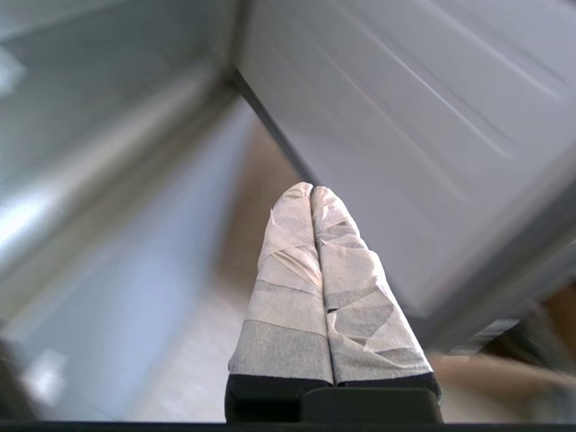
What's the camera's distance to pixel (91, 339)?
1: 5.0 inches 2: 19.7 inches 3: 2.5 inches 4: 9.9 inches
2
Give me the range from the camera to pixel (114, 269).
1: 35.3 inches 2: 10.3 inches 3: 5.5 inches 4: 19.0 inches
4
Is pixel (52, 25) or pixel (134, 408) the nearer one?
1: pixel (52, 25) 2: pixel (134, 408)
1
Estimate the extra distance from the camera to pixel (158, 370) compared with pixel (60, 403).
1: 25.1 inches 2: 16.2 inches 3: 10.4 inches
2
So how far away from us is pixel (119, 379) in this picture?
1: 54.8 inches 2: 26.4 inches
2
Please determine how far apart pixel (91, 339) and pixel (134, 408) are.
1: 16.9 inches 2: 32.2 inches 3: 8.8 inches 4: 61.5 inches
1
